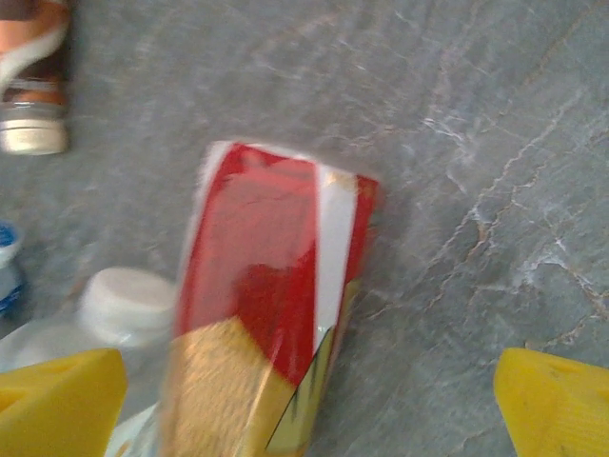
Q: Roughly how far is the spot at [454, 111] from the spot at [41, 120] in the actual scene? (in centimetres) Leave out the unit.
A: 24.5
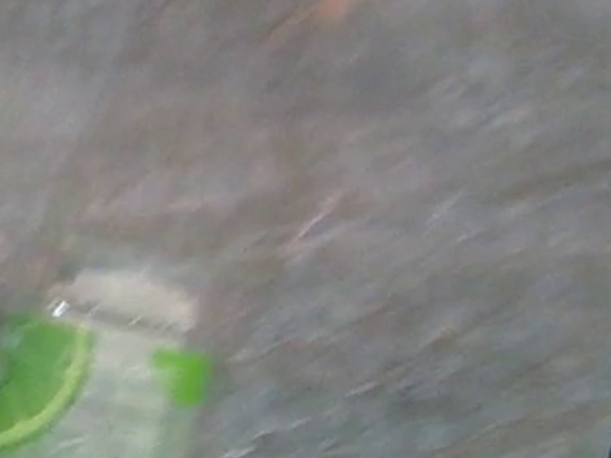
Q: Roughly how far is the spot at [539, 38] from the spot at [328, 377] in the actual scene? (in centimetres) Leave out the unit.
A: 15.6
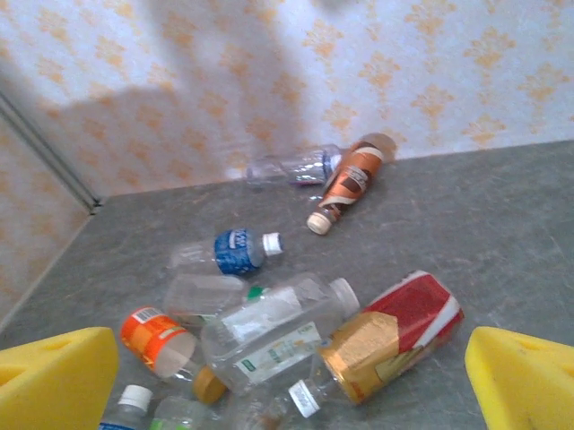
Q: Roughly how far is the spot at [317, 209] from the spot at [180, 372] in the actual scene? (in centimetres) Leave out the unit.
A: 28.0
